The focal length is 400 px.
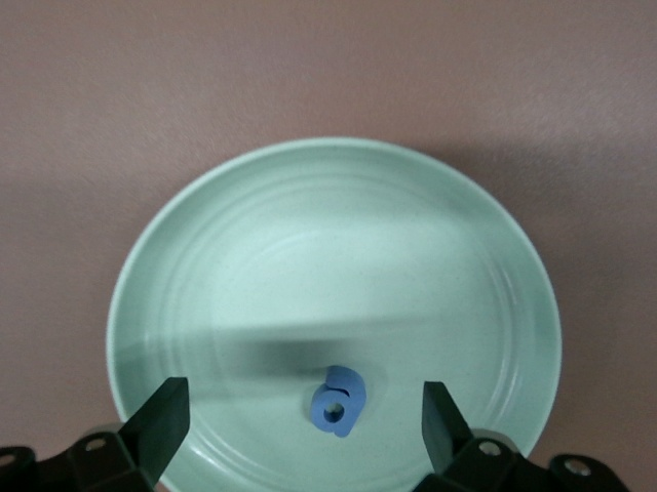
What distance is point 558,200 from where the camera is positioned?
0.186 m

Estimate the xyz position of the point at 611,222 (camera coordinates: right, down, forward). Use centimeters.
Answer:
(13.3, -1.3, 18.8)

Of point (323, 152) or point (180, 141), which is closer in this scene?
point (323, 152)

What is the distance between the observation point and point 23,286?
19.6 centimetres

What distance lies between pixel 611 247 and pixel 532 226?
0.041 m

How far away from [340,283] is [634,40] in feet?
0.548

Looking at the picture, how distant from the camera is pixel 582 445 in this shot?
0.213m

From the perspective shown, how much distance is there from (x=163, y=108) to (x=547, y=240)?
18.9 cm

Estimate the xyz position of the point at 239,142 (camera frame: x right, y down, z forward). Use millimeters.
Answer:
(-42, -49, 181)

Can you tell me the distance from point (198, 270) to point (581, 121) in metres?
0.188

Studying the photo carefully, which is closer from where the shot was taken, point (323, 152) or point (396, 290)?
point (323, 152)

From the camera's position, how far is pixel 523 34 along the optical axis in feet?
0.561

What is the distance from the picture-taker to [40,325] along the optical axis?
20.0cm

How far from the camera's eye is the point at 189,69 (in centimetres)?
17.4

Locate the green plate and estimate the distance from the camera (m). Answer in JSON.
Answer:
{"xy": [205, 236], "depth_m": 0.180}

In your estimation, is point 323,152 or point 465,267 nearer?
point 323,152

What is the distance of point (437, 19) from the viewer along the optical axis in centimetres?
17.0

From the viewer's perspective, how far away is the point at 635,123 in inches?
7.03
